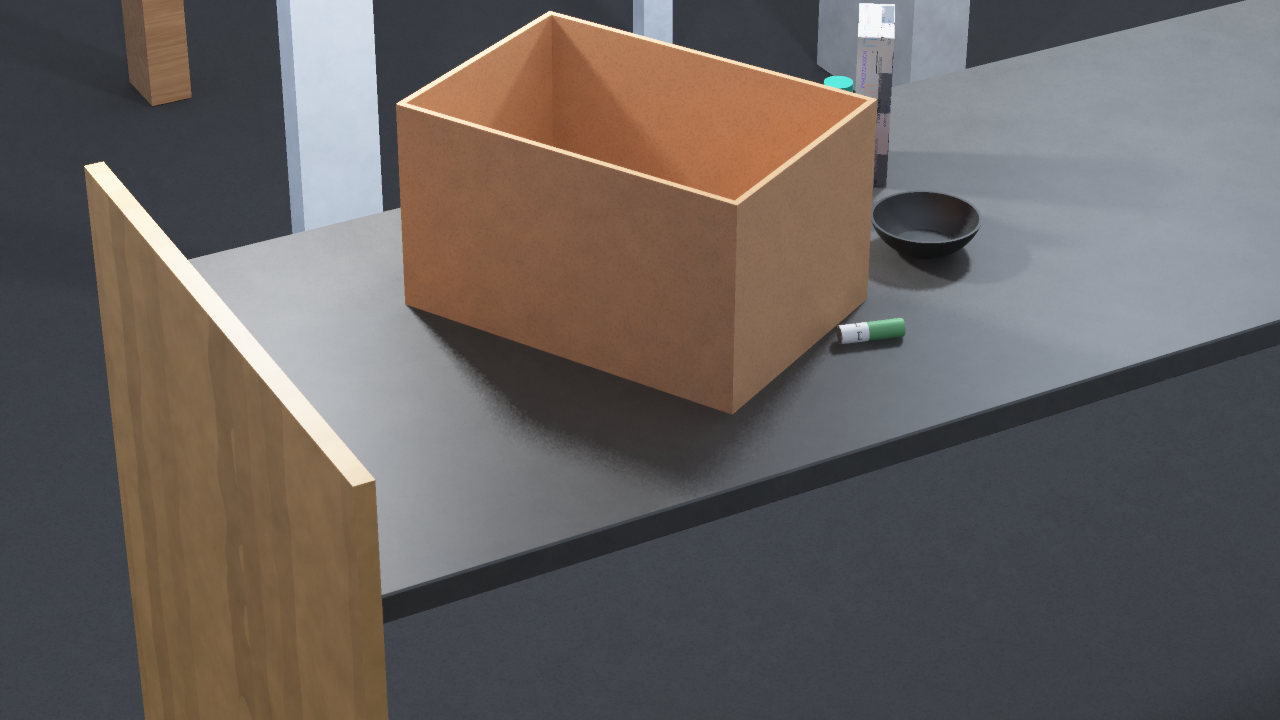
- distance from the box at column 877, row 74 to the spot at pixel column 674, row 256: 0.5 meters.
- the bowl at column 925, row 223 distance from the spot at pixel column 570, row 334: 0.5 meters.
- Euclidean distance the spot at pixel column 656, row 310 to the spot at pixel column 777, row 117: 0.3 meters.
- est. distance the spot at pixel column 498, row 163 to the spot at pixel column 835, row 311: 0.4 meters.
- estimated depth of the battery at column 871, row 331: 2.7 meters.
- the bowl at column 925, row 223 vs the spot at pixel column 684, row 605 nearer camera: The bowl at column 925, row 223.
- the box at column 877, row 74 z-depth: 3.0 meters.
